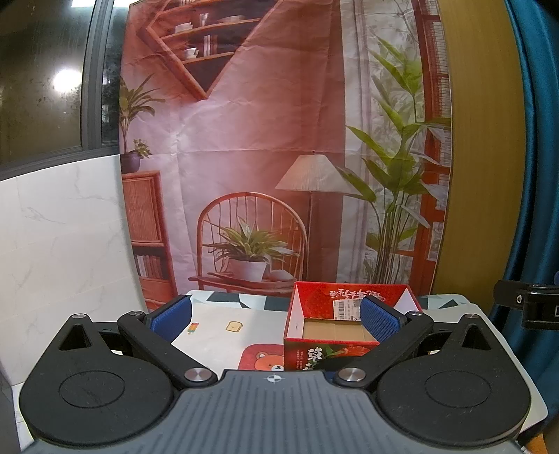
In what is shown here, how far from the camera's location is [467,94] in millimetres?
596

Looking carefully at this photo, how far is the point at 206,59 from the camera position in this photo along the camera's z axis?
27.66 inches

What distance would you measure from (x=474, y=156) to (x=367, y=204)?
0.438 meters

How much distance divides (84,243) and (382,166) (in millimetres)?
1282

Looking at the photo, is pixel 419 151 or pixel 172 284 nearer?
pixel 419 151

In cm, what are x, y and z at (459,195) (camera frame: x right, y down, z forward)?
(63.6, -12.3, 71.0)

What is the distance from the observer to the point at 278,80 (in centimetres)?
70.4

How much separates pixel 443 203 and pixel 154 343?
36.14 inches

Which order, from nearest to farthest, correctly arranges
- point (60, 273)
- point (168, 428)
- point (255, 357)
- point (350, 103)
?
point (168, 428)
point (255, 357)
point (350, 103)
point (60, 273)

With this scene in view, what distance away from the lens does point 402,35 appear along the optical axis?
0.581 meters

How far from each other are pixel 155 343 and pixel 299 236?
2.617ft

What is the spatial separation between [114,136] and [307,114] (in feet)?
3.378

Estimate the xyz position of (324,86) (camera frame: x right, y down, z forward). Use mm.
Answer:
(156, -446, 691)

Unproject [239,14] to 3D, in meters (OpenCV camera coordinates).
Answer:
(-0.116, -0.732, 0.634)

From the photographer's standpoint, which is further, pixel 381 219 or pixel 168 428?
pixel 381 219

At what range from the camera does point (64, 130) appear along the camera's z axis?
2.889ft

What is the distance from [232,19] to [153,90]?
376 mm

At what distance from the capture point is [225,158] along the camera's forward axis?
807 mm

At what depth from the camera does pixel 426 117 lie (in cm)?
66.3

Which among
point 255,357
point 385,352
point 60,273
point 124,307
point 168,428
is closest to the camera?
point 168,428

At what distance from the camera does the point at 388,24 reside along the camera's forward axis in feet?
1.889

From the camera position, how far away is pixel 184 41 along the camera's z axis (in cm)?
68.4

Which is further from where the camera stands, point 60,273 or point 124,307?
point 124,307
